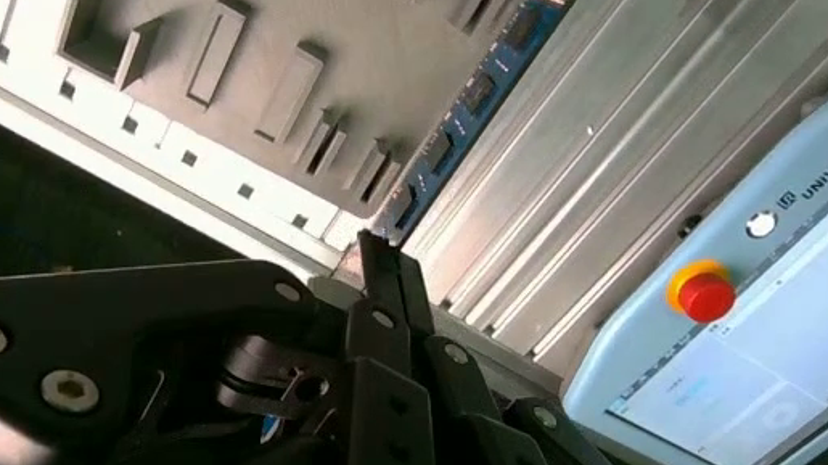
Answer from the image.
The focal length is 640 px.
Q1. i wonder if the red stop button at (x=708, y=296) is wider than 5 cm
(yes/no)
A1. No.

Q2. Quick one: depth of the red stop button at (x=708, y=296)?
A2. 37.2 cm.

